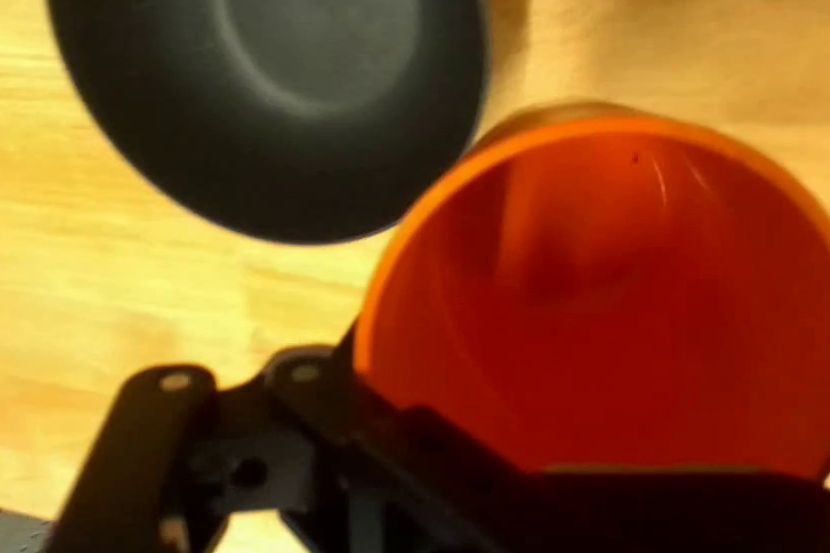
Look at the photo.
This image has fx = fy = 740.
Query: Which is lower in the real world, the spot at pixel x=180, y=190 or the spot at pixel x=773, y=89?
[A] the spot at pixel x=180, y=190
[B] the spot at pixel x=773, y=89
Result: [B] the spot at pixel x=773, y=89
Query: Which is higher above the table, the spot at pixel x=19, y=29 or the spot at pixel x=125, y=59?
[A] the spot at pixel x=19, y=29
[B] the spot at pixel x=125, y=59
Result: [B] the spot at pixel x=125, y=59
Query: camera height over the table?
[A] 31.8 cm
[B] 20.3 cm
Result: [A] 31.8 cm
